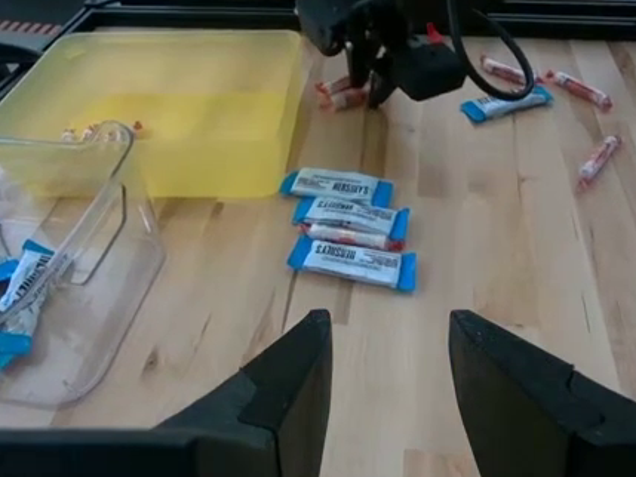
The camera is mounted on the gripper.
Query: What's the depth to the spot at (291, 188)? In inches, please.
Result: 16.5 inches.
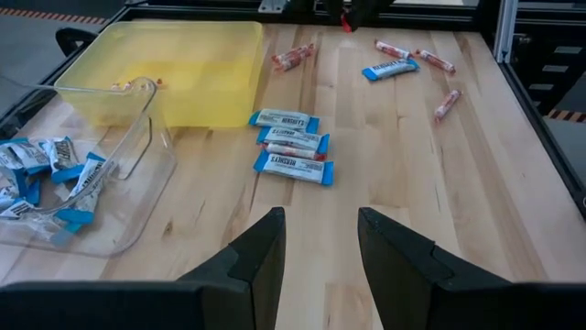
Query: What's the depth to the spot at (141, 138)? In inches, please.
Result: 11.4 inches.
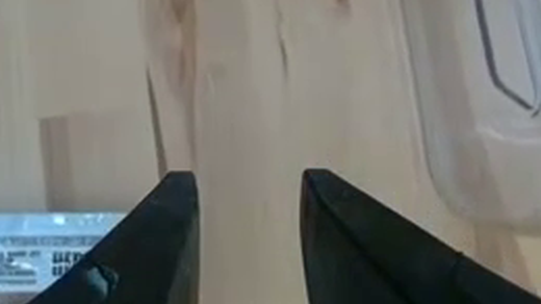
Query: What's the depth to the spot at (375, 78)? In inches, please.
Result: 11.1 inches.
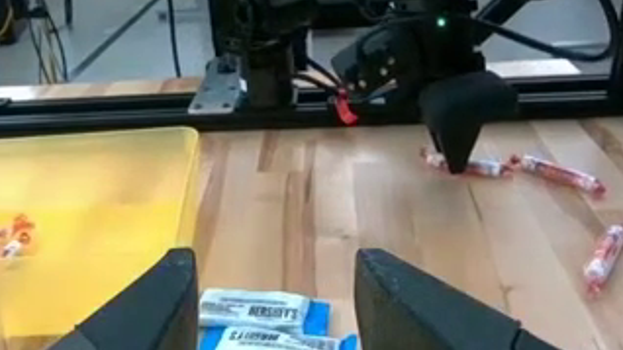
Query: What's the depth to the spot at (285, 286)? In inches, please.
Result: 17.3 inches.
